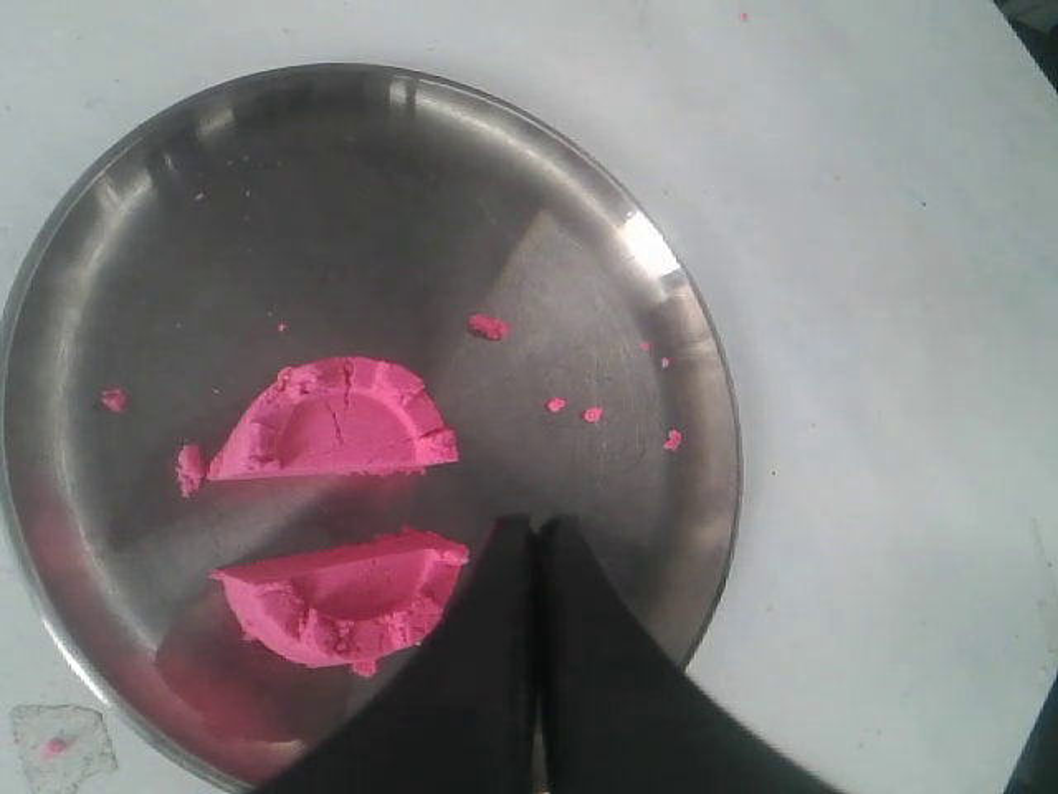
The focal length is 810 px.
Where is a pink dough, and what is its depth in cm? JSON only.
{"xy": [351, 604], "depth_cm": 23.4}
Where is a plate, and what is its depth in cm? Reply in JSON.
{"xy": [303, 214], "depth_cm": 29.5}
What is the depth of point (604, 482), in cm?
31.7
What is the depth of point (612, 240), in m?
0.347
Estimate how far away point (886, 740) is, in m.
0.340
